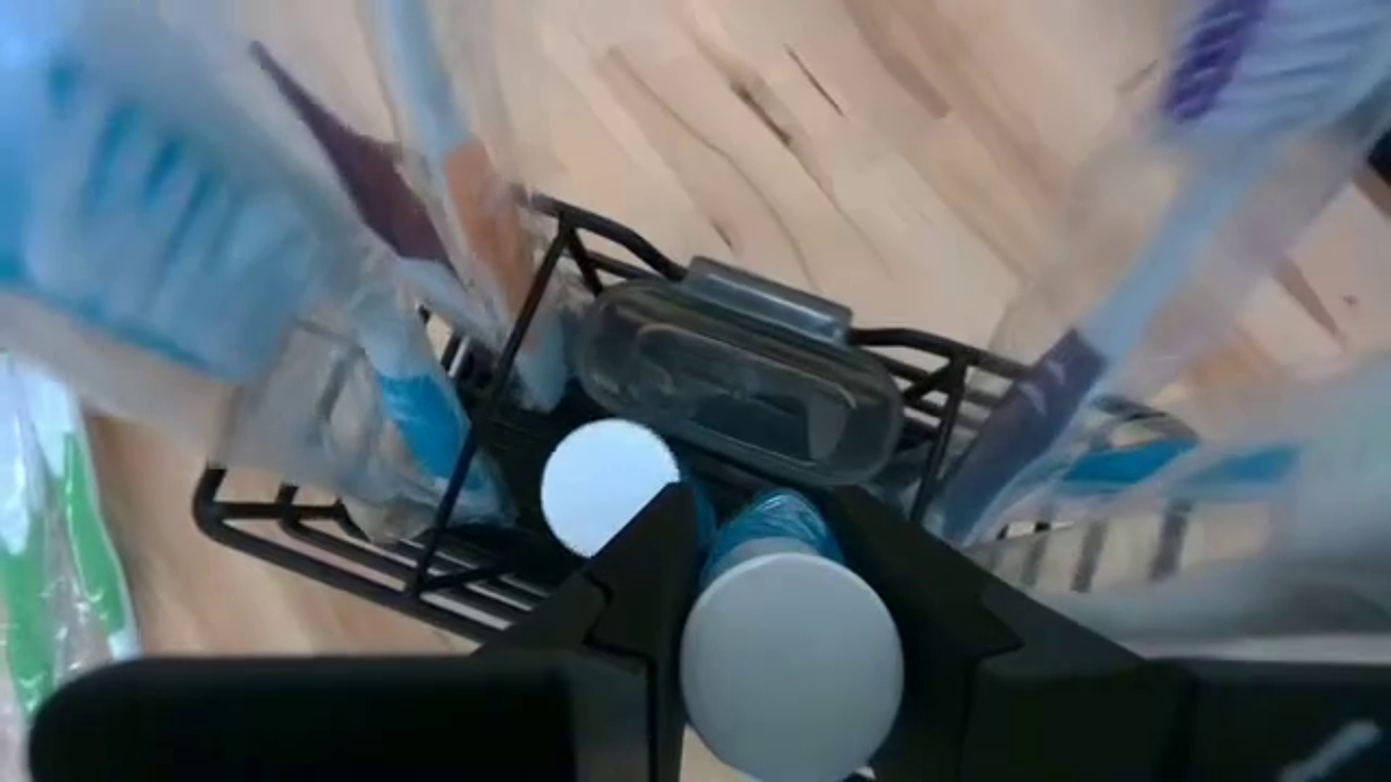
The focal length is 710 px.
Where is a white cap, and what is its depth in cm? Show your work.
Location: (790, 641)
Edge pixels: (681, 667), (900, 667)
Size in the image = 900 − 681 = 219 px
True size ≈ 2.1 cm
Depth = focal length × true size / size in the image = 710 × 2.1 / 219 = 6.8 cm
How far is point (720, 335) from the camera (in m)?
0.13
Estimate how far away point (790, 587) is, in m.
0.07
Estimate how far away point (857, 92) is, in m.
0.23
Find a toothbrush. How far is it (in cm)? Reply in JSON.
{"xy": [1283, 64], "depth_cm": 5.5}
